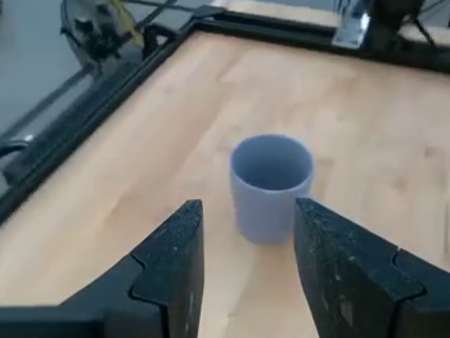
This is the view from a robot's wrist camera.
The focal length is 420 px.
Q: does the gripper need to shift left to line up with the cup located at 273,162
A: No.
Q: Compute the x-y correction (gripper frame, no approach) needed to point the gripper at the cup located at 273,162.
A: 0.064 m to the right, 0.131 m down.
